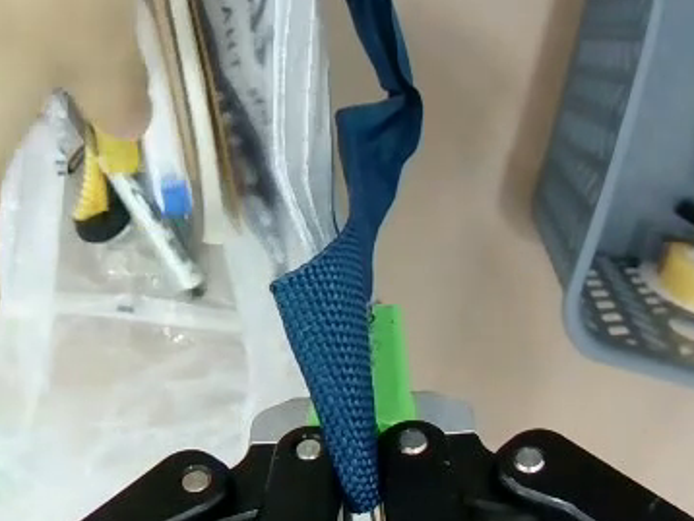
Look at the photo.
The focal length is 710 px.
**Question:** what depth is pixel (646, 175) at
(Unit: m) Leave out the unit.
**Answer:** 0.333

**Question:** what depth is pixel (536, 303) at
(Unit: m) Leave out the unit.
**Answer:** 0.363

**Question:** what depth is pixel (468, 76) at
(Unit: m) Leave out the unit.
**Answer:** 0.334

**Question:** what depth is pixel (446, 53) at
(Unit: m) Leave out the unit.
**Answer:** 0.331

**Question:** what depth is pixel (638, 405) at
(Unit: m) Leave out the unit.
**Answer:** 0.375

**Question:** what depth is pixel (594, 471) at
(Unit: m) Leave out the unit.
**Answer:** 0.100

